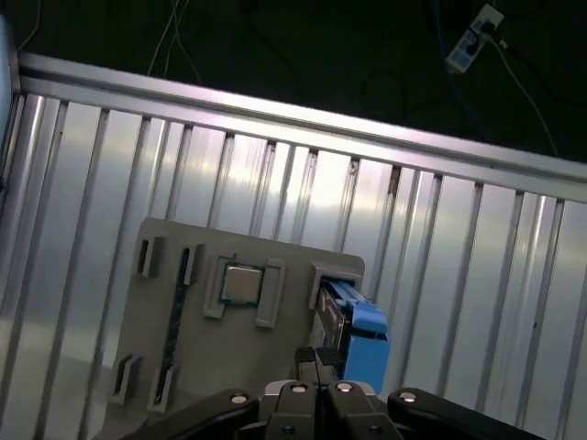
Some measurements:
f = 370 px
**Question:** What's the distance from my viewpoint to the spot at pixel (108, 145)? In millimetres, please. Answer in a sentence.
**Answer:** The estimated depth of the spot at pixel (108, 145) from the camera is 339 millimetres.

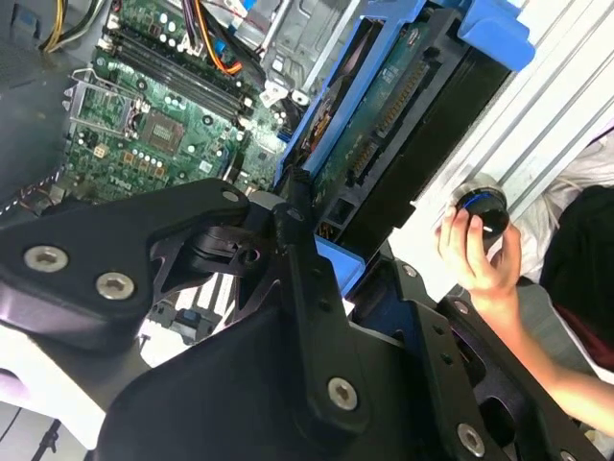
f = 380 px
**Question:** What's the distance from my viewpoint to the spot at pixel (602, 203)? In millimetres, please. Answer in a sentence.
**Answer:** The estimated depth of the spot at pixel (602, 203) from the camera is 683 millimetres.

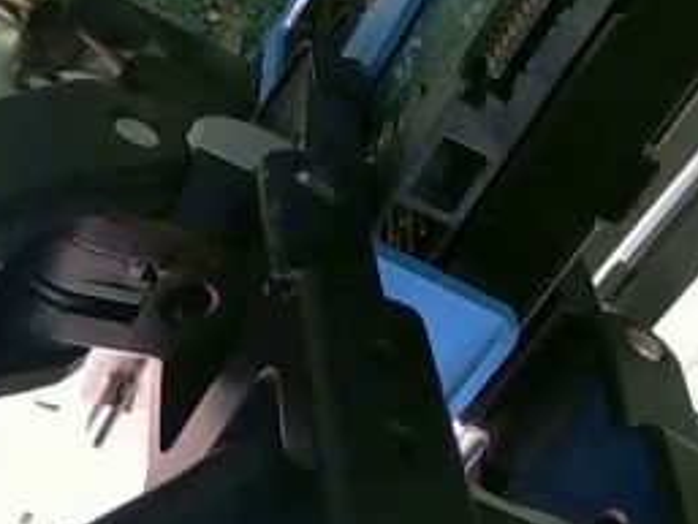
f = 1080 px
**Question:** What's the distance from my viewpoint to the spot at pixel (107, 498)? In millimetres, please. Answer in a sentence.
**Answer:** The estimated depth of the spot at pixel (107, 498) from the camera is 646 millimetres.

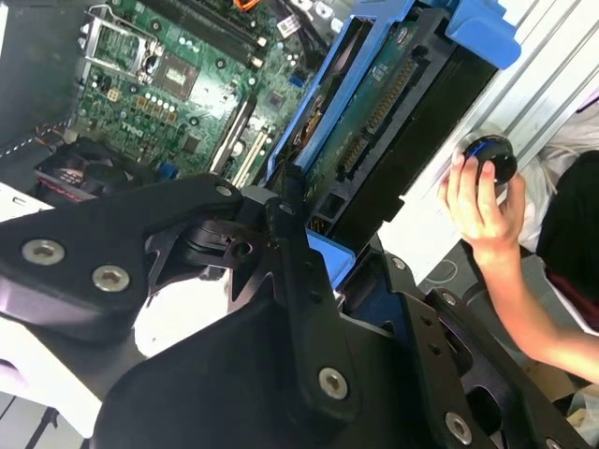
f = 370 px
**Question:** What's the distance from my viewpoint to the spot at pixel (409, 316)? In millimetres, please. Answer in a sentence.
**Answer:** The estimated depth of the spot at pixel (409, 316) from the camera is 93 millimetres.

